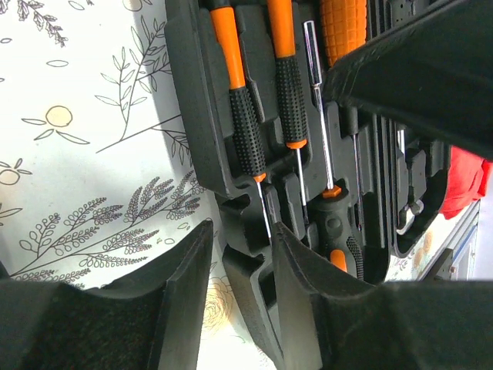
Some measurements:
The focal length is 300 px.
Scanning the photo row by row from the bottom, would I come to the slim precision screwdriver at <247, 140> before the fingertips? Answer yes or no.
No
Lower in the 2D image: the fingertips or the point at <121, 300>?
The point at <121, 300>
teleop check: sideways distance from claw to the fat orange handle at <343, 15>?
Right by 5.8 centimetres
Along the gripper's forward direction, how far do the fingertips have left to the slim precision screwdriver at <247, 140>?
~2.5 centimetres
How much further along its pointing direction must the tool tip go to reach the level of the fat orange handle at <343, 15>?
~10.3 centimetres
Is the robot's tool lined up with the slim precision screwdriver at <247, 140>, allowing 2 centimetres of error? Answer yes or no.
No
